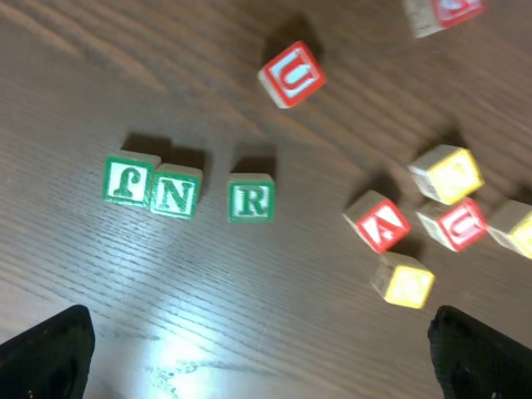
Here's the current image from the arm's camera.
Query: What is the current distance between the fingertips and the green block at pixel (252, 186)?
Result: 15.0 cm
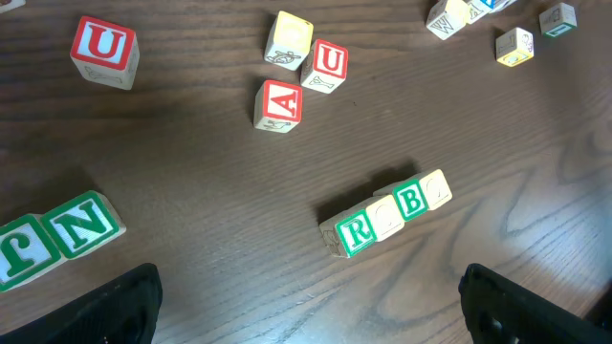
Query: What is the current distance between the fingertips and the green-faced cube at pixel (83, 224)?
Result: 14.8 cm
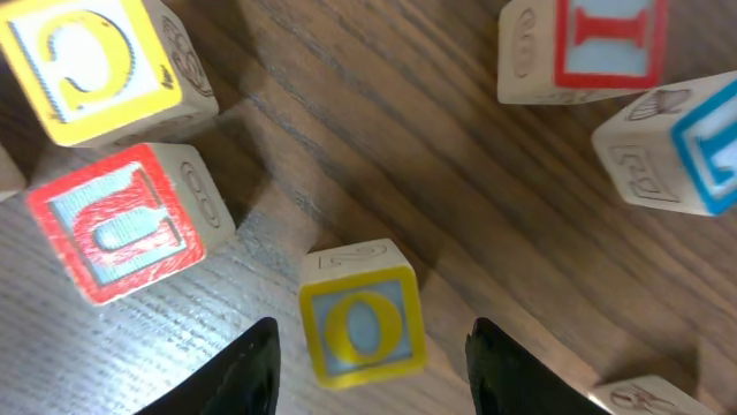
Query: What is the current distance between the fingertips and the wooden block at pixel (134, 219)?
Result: 6.3 cm
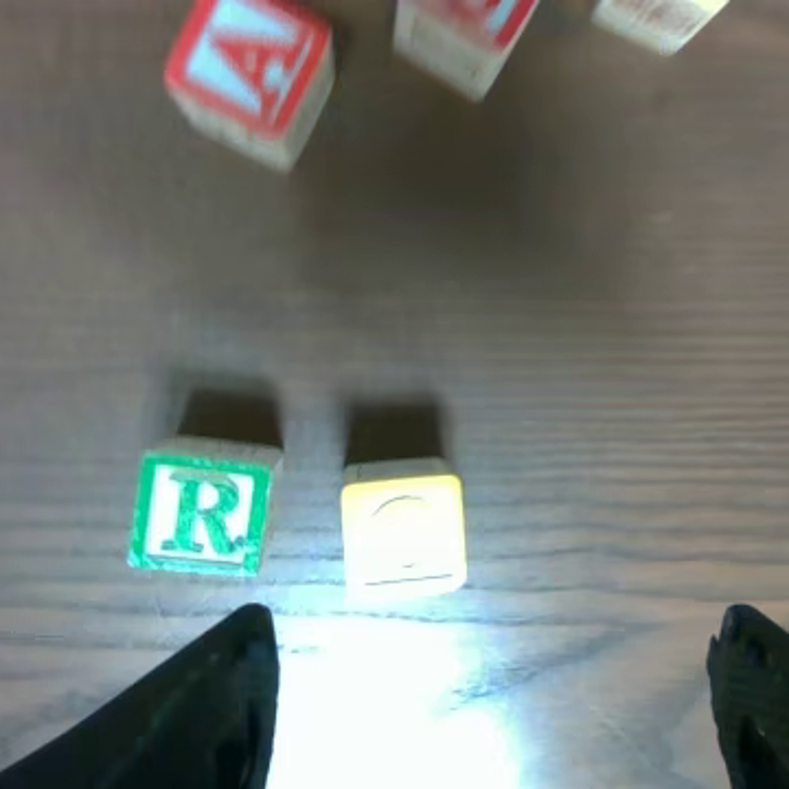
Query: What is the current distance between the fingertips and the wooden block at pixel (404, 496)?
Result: 8.6 cm
